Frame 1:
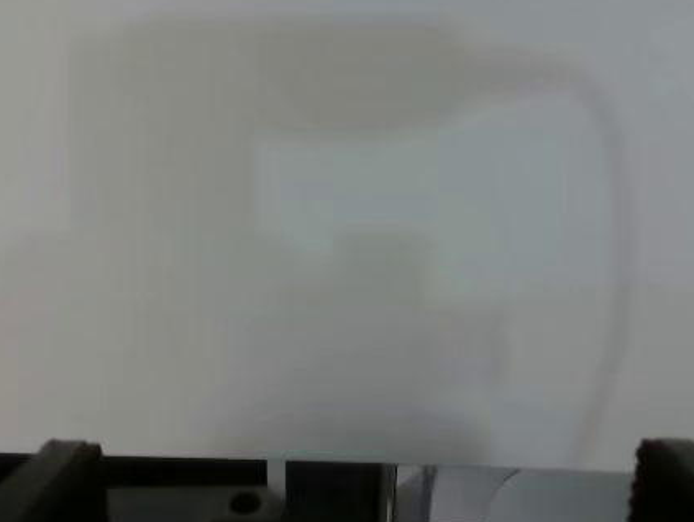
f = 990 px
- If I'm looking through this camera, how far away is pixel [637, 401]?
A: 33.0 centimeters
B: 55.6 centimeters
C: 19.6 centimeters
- A: 33.0 centimeters
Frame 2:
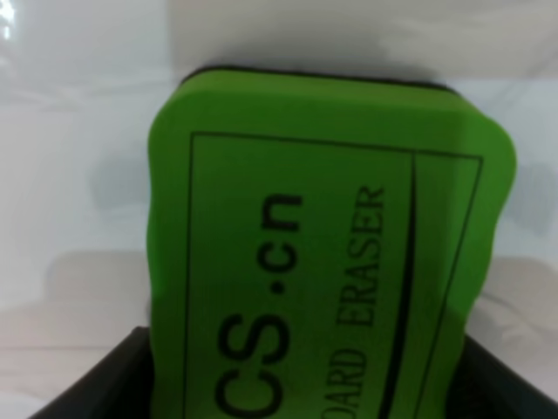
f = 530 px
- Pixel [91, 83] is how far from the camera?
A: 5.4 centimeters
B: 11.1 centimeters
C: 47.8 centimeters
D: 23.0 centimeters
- B: 11.1 centimeters
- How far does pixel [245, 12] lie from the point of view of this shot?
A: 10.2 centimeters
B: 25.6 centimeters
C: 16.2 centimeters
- A: 10.2 centimeters
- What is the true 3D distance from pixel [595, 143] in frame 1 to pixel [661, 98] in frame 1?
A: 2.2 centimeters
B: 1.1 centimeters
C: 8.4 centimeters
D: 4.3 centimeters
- A: 2.2 centimeters
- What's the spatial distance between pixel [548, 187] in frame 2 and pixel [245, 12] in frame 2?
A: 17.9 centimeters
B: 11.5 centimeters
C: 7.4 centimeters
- C: 7.4 centimeters
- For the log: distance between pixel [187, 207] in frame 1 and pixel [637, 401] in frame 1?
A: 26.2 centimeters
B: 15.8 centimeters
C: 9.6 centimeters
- B: 15.8 centimeters
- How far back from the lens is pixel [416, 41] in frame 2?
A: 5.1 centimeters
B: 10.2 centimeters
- B: 10.2 centimeters
